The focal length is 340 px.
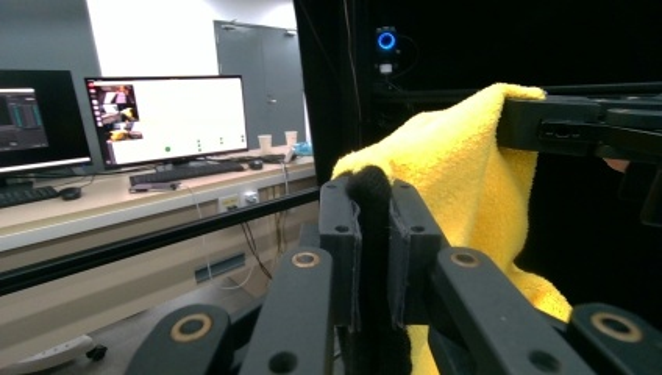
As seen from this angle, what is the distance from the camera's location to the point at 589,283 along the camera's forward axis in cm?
85.6

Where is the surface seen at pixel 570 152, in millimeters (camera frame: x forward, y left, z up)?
(158, -112, 17)

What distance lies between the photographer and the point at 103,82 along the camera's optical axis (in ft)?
4.274

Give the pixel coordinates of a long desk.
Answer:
[117,207]

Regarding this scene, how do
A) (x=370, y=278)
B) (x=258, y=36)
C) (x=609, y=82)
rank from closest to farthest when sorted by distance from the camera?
(x=370, y=278) < (x=609, y=82) < (x=258, y=36)

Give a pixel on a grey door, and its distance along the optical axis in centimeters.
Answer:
(255,83), 469.2 centimeters

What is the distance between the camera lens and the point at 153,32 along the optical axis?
139.15 inches

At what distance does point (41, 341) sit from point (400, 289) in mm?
1402

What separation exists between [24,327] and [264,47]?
4365mm

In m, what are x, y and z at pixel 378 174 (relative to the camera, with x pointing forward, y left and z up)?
(0.099, -0.014, 0.004)

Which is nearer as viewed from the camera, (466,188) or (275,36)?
(466,188)

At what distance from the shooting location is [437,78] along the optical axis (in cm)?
113.9

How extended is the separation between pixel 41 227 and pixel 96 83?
0.620 meters

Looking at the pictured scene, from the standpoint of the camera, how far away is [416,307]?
8.0cm

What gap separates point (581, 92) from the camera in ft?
2.649

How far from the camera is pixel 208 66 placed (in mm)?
4023

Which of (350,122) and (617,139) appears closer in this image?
(617,139)

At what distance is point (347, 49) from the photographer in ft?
3.847

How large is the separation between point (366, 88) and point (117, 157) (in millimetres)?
1041
